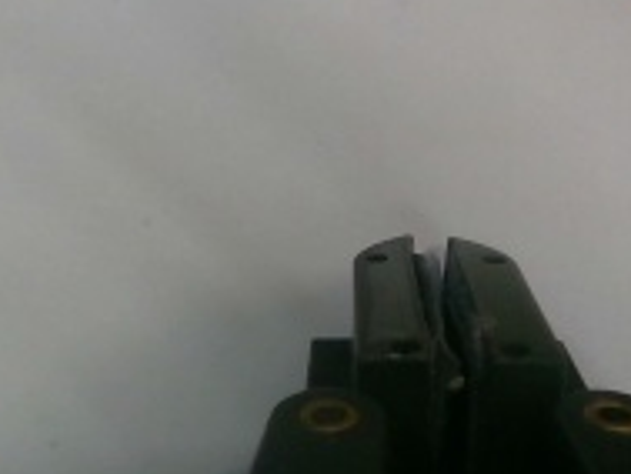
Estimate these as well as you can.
| sensor-to-spot at pixel [569, 118] distance (centimetres) | 13.8 |
| nearer to lens (the spot at pixel [91, 258] / the spot at pixel [515, 108]) | spot at pixel [91, 258] |
| depth at the spot at pixel [368, 215] (centimetres) | 11.3 |
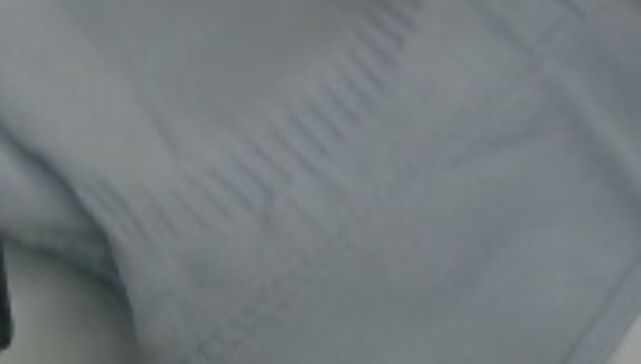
| sensor-to-spot at pixel [430, 318] distance (centimetres) | 16.6 |
| nearer to lens (the spot at pixel [127, 70] / the spot at pixel [372, 304]) | spot at pixel [372, 304] |
| depth at the spot at pixel [549, 293] (centimetres) | 18.1 |
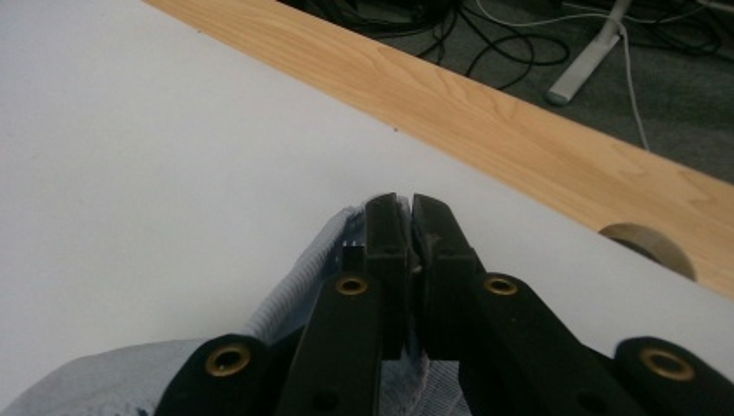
| sensor-to-spot at pixel [153, 273] distance (centimetres) | 18.5 |
| nearer to lens (the spot at pixel [449, 39] / the spot at pixel [148, 101]) | spot at pixel [148, 101] |
| depth at the spot at pixel [592, 167] (centimetres) | 24.0 |
